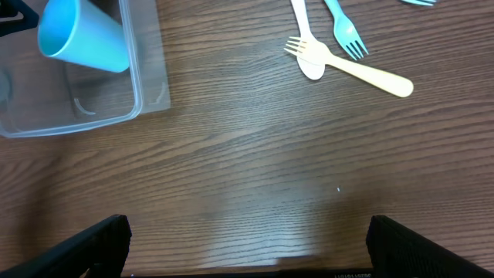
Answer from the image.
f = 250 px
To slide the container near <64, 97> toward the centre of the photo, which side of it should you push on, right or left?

Left.

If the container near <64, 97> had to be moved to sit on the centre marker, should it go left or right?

Right.

